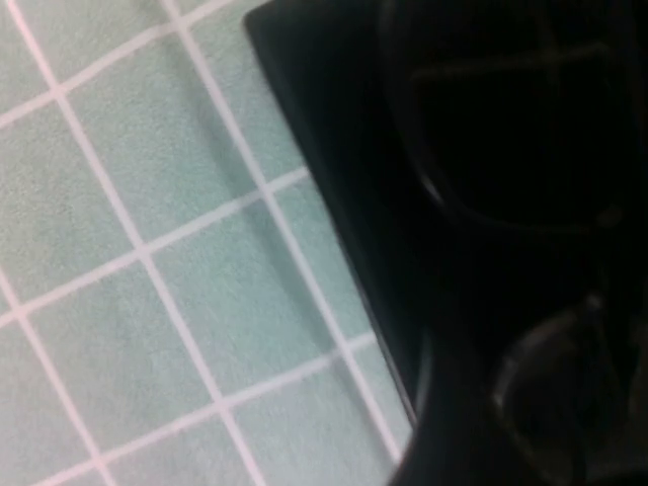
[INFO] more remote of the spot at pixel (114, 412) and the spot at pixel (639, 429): The spot at pixel (114, 412).
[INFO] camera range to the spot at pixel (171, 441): 6.7 in.
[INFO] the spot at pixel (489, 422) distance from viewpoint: 3.1 in.
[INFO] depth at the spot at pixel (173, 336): 6.6 in.
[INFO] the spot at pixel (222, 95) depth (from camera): 6.3 in.
